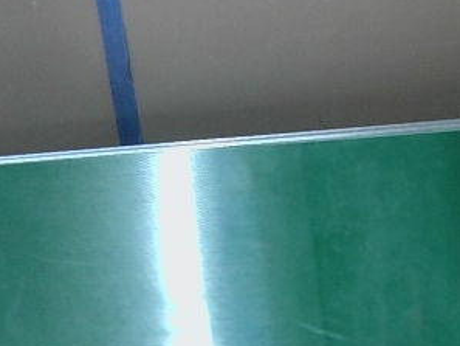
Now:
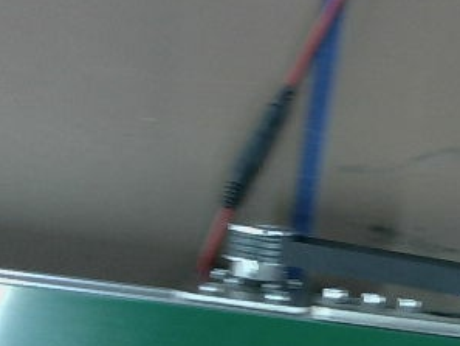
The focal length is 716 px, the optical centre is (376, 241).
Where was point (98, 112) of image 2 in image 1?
out of view
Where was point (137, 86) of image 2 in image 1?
out of view
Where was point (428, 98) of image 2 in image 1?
out of view
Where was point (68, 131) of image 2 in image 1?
out of view
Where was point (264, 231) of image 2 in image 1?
out of view
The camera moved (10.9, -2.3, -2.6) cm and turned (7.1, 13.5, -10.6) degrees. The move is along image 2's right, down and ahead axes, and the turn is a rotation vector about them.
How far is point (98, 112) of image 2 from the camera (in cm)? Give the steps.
Same point in image 1: out of view, so can't triangulate
Depth ≈ 31.2 cm
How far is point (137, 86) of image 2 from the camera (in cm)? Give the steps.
Same point in image 1: out of view, so can't triangulate
Depth ≈ 31.2 cm
